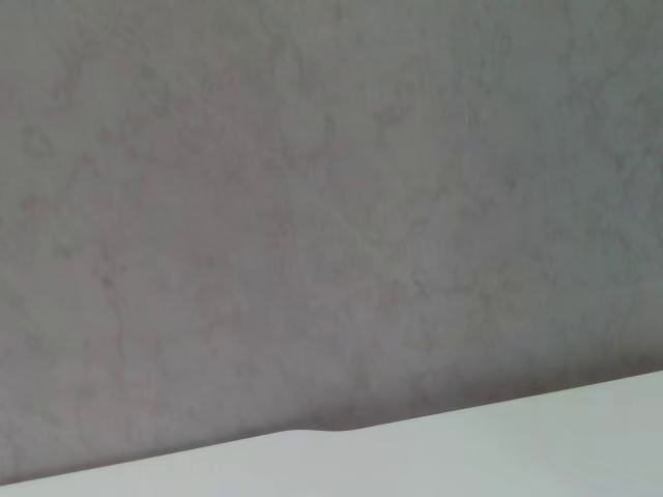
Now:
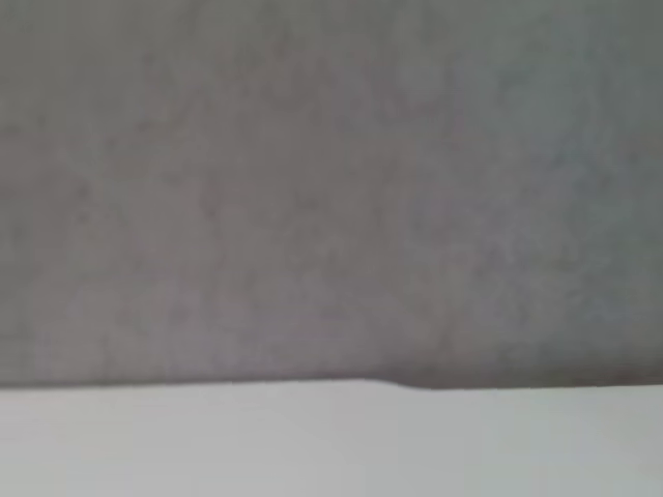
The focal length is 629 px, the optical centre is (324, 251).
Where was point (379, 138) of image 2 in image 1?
[266, 191]
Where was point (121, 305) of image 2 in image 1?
[21, 395]
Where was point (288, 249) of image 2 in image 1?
[190, 310]
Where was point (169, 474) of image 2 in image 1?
out of view
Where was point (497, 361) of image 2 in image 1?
[411, 390]
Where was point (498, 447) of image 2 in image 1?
[418, 477]
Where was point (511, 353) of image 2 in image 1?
[423, 379]
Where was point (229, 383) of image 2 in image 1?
[147, 457]
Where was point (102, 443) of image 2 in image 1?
out of view
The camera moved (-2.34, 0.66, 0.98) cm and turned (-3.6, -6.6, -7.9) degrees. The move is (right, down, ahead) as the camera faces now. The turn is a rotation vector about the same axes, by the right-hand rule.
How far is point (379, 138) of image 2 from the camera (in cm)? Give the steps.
Match in image 1: (266, 191)
Lens distortion: small
With the camera's turn undone = (266, 191) rotated by (3.6, 6.6, 7.9) degrees = (350, 149)
Disparity in x = 350 - 379 = -29 px
Pixels from centre = 350 - 324 = 26 px
Depth = (focal length * move right - pixels from centre * move ahead) / disparity = (629 * (-2.34) - 26 * 0.98) / (-29) = (-1471.86 - 25.48) / (-29) = -1497.34 / (-29) = 51.6 cm
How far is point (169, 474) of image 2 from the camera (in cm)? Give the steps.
Match in image 1: out of view, so can't triangulate
Depth by eye ~ 41.8 cm
